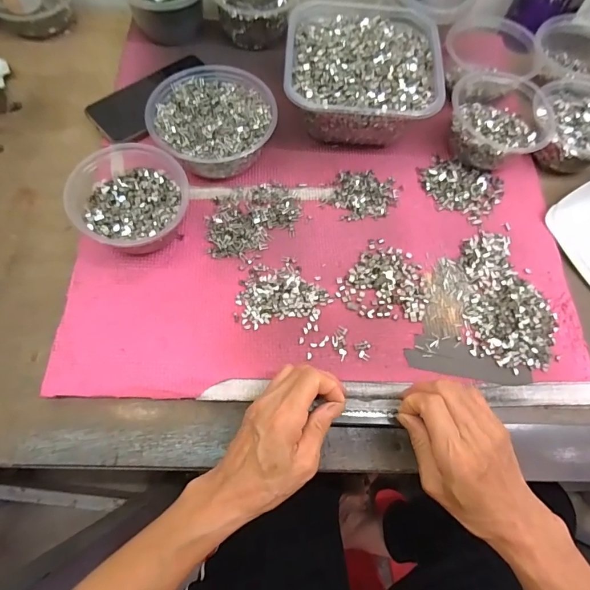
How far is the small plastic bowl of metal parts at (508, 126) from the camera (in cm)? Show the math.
Edge pixels: (449, 127), (554, 127)
Actual span: about 12.4 cm
Span in the image = 554 - 449 = 105 px
Focal length: about 400 px
Distance = focal length * actual span / span in the image = 400 * 12.4 / 105 = 47.2 cm
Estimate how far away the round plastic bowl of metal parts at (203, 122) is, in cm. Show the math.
Edge pixels: (145, 121), (277, 121)
Actual span: about 15.1 cm
Span in the image = 277 - 145 = 132 px
Distance = focal length * actual span / span in the image = 400 * 15.1 / 132 = 45.8 cm
